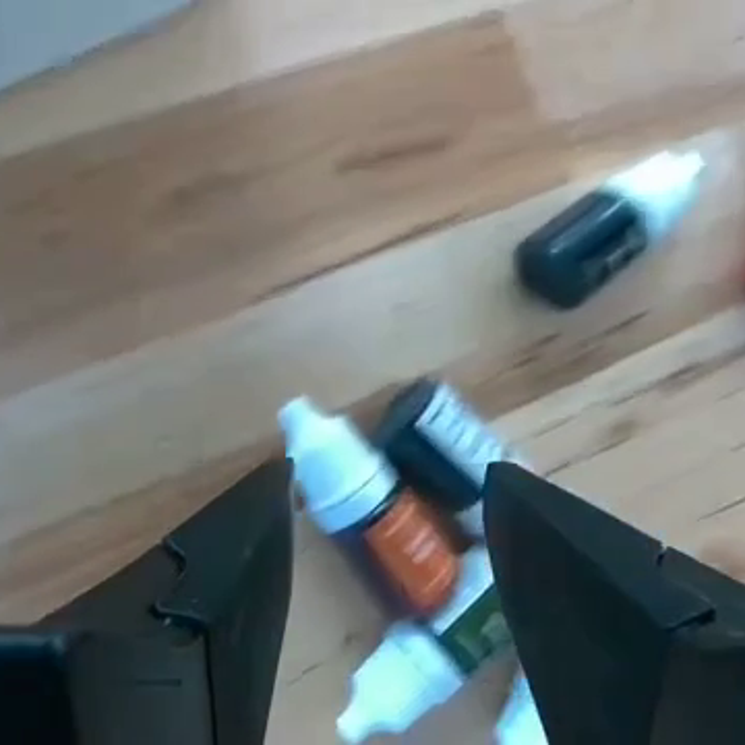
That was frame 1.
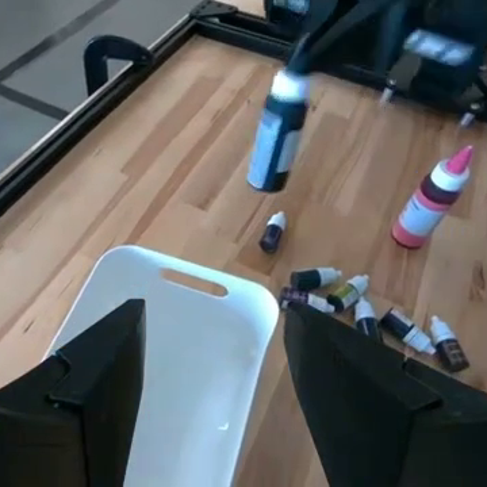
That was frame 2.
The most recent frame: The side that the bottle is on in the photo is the right.
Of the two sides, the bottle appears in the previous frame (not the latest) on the right.
